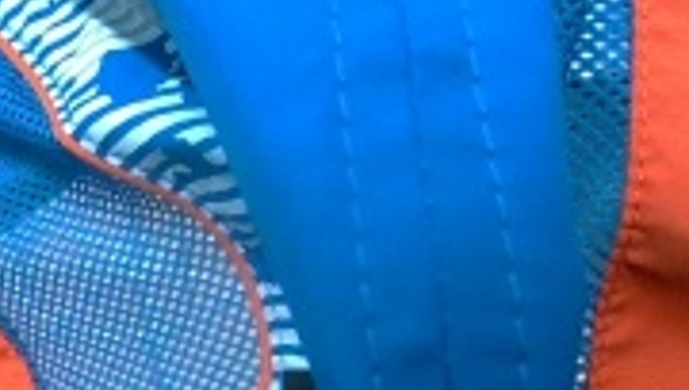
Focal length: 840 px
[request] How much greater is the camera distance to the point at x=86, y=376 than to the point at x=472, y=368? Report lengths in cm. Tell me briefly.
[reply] Close to 4.2 cm.
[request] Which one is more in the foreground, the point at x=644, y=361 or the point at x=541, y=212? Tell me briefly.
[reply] The point at x=541, y=212, by the look of it.
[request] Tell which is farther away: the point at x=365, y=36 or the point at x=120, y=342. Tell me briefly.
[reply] The more distant is the point at x=120, y=342.
